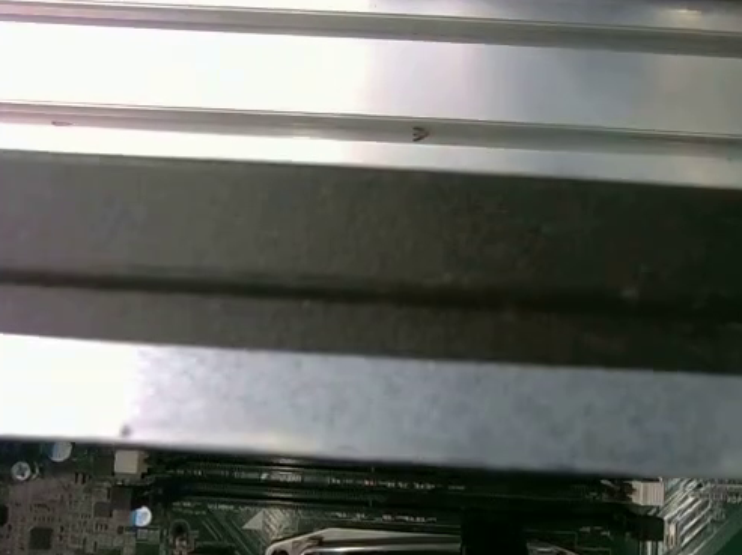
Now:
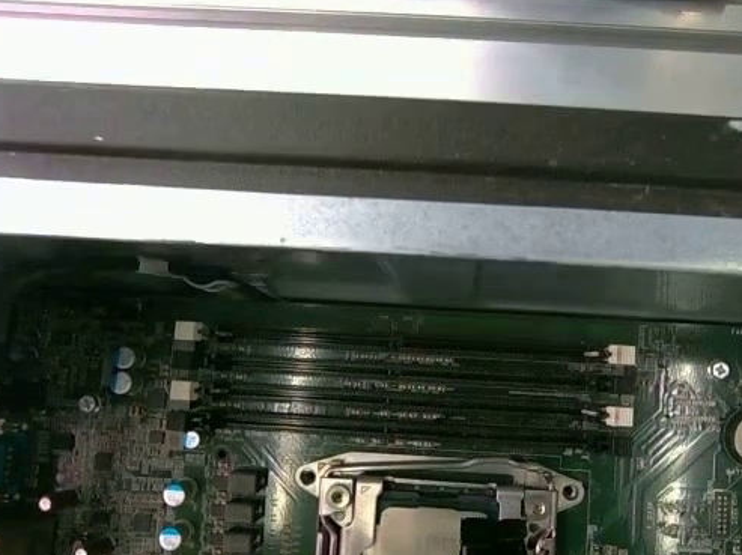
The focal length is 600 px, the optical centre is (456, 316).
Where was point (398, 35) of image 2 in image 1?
[387, 38]
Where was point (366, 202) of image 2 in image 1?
[278, 357]
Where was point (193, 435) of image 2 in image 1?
[144, 511]
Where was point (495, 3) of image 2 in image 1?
[497, 1]
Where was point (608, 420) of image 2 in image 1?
[634, 496]
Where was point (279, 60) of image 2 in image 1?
[251, 67]
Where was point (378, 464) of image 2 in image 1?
[363, 543]
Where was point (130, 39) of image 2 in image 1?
[81, 43]
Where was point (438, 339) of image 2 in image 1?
hidden
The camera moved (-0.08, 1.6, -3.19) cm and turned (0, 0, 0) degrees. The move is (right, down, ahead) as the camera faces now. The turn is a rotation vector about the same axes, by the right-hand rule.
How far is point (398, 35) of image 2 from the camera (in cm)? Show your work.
In image 1: (387, 38)
Lens distortion: small
Without the rotation = (387, 38) rotated by (0, 0, 0) degrees = (387, 38)
Disparity in x = 387 − 398 = -11 px
Pixels from centre = 387 − 456 = -69 px
Depth = (focal length × move right − pixels from centre × move ahead) ÷ disparity = (600 × (-0.08) − (-69) × (-3.19)) ÷ (-11) = (-48 − 220.11) ÷ (-11) = -268.11 ÷ (-11) = 24.4 cm
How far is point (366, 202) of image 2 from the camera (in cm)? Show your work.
In image 1: (278, 357)
Lens distortion: small
Without the rotation = (278, 357) rotated by (0, 0, 0) degrees = (278, 357)
Disparity in y = 357 − 202 = 155 px
Pixels from centre = 357 − 316 = 41 px
Depth = (focal length × move down − pixels from centre × move ahead) ÷ disparity = (600 × 1.6 − 41 × (-3.19)) ÷ 155 = (960 − (-130.79)) ÷ 155 = 1090.79 ÷ 155 = 7.0 cm
